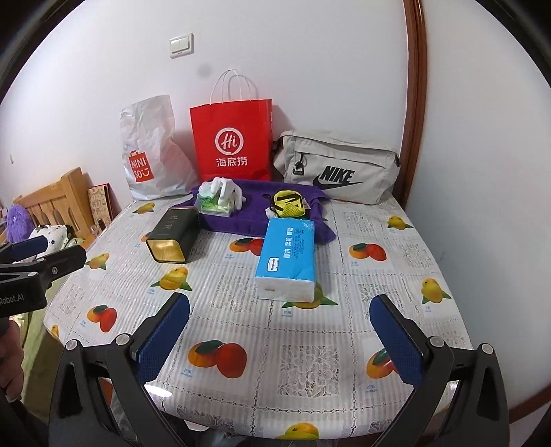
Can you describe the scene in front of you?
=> I see a table with a fruit-patterned covering, pushed up against a pale wall. Several bags stand along its back edge, with a purple cloth and some smaller items in front of them. Black gripper parts show at the edges of my view, and a wooden chair is off to the left.
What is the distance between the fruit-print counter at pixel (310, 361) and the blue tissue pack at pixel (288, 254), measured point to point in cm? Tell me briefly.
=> Around 16.5 cm.
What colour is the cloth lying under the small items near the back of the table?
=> The cloth is purple.
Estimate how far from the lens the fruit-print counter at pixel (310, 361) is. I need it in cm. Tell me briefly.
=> About 24.5 cm.
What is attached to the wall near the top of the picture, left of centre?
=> It is a small, pale switch-like box.
